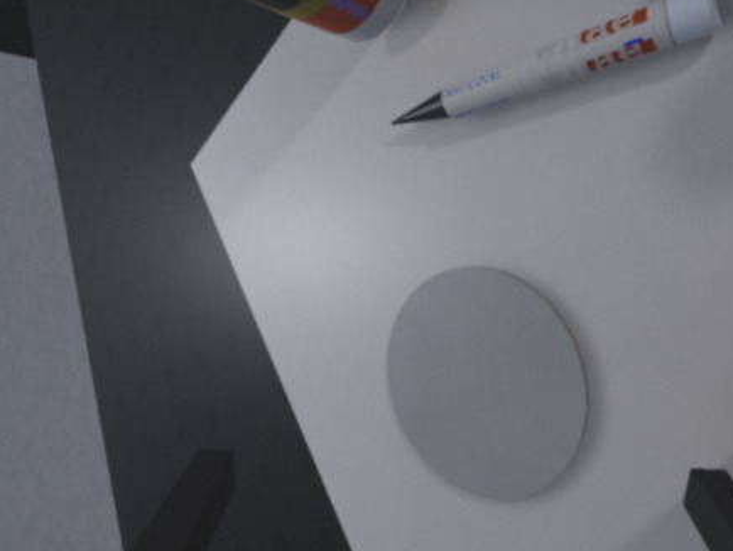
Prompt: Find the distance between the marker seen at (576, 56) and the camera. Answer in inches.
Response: Close to 7.7 inches.

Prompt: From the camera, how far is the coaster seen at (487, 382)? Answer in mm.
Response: Roughly 245 millimetres from the viewpoint.

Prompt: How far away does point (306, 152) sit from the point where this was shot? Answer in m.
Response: Its depth is about 0.321 metres.

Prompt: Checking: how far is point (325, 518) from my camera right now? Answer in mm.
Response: Approximately 328 millimetres.

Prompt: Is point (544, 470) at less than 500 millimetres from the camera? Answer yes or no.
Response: yes

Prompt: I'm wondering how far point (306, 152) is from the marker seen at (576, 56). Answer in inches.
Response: Around 6.6 inches, point to point.

